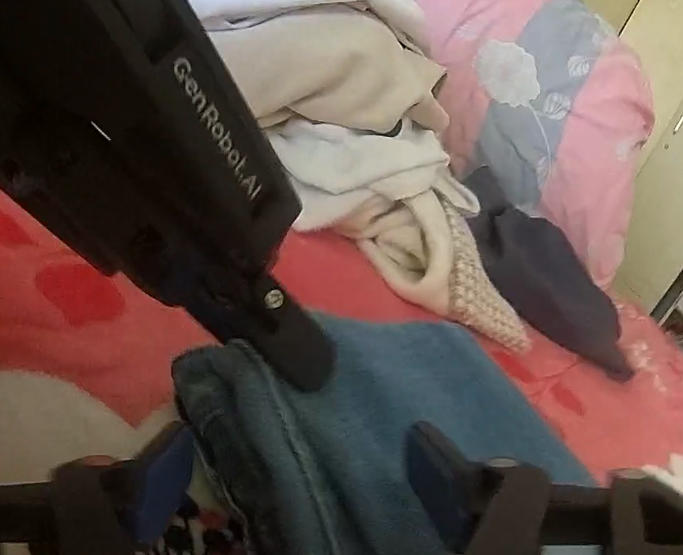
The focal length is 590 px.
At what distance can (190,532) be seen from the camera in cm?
18.7

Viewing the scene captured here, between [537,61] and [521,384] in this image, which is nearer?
[521,384]

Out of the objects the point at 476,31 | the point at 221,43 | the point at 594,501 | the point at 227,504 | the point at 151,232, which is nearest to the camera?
the point at 594,501

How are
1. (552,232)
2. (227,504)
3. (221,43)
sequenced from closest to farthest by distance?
(227,504) < (221,43) < (552,232)

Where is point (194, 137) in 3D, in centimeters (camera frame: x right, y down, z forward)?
(-2.7, -2.6, 10.5)

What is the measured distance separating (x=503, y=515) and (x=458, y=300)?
447mm

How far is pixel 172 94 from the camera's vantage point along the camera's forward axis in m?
0.098

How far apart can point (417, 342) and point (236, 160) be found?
0.190 meters

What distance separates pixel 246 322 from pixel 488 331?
406mm

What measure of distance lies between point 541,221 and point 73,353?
2.172 feet

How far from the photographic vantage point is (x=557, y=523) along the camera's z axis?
0.083 m

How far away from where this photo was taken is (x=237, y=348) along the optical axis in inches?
7.44

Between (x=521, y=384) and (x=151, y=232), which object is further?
(x=521, y=384)

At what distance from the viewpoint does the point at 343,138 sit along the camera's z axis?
1.723ft

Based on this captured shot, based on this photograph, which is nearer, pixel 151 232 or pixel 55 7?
pixel 55 7

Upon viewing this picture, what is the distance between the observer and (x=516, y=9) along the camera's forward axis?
90.1cm

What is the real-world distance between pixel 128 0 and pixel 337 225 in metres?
0.453

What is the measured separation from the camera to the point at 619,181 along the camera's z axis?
0.938 metres

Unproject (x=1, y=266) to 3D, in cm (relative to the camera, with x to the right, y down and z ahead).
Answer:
(-15.8, -0.6, 24.4)

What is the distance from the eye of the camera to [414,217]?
535 mm

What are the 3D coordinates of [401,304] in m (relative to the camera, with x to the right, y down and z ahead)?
(0.050, 0.023, 0.499)

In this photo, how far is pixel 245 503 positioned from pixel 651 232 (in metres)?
2.230

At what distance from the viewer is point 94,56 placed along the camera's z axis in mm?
90
